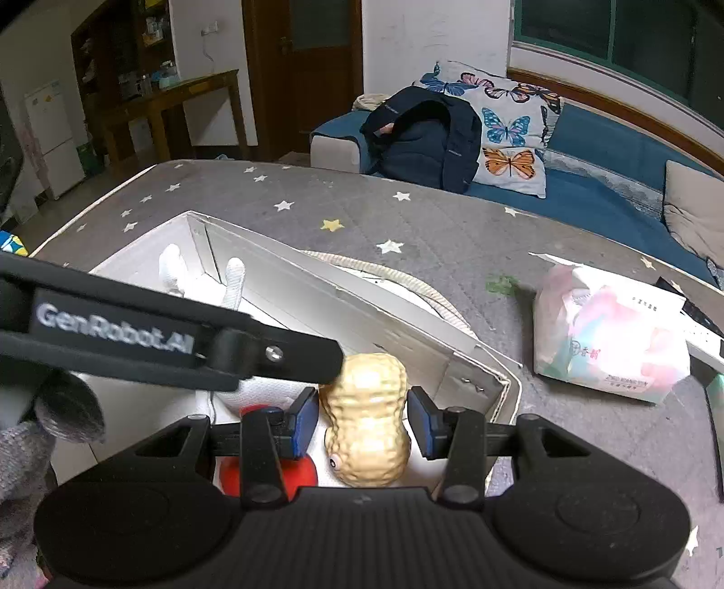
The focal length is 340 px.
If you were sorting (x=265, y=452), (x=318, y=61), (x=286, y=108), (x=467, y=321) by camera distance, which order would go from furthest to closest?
(x=286, y=108)
(x=318, y=61)
(x=467, y=321)
(x=265, y=452)

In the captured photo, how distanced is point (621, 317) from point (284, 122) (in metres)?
2.60

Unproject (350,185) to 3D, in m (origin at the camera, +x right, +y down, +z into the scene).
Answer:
(-0.017, -0.173, 0.432)

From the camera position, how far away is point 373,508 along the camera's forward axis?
53 millimetres

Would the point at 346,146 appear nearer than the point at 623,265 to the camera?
No

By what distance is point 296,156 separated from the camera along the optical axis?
7.639 feet

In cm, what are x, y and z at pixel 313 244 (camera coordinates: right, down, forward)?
(-4.9, -7.0, 33.4)

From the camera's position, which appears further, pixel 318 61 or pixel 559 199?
pixel 318 61

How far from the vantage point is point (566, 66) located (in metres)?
1.33

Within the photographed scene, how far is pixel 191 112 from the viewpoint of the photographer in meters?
2.17

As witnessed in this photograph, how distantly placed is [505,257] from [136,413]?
1.166ft

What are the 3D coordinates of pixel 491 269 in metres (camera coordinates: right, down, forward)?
(0.123, -0.043, 0.303)

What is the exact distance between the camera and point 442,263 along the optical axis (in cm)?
30.9

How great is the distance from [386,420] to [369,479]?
24 mm

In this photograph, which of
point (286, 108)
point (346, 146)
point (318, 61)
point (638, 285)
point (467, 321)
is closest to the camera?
point (638, 285)

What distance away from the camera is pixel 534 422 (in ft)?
0.27

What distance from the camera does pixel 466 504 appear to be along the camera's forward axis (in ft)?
0.17

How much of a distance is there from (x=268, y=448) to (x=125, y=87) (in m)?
4.80

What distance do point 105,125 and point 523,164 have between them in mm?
2713

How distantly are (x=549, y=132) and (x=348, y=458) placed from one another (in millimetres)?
1579

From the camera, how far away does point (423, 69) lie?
1431 mm

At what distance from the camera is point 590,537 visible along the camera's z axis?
0.04m

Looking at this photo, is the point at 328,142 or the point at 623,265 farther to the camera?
the point at 328,142
